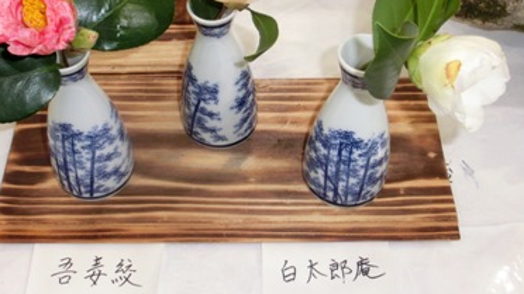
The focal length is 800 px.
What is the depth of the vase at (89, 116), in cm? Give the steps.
Edges: (65, 57), (123, 185)
Physical size ≈ 9.7 cm
Apparent size = sqrt((123 - 65)^2 + (185 - 57)^2) = 141 px
Distance = focal length * physical size / apparent size = 800 * 9.7 / 141 = 55.0 cm
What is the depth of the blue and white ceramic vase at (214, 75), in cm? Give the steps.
Edges: (227, 12), (227, 146)
Physical size ≈ 9.7 cm
Apparent size = 146 - 12 = 134 px
Distance = focal length * physical size / apparent size = 800 * 9.7 / 134 = 57.9 cm
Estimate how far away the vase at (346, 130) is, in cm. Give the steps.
Edges: (370, 34), (327, 202)
Physical size ≈ 11.8 cm
Apparent size = sqrt((370 - 327)^2 + (202 - 34)^2) = 173 px
Distance = focal length * physical size / apparent size = 800 * 11.8 / 173 = 54.6 cm
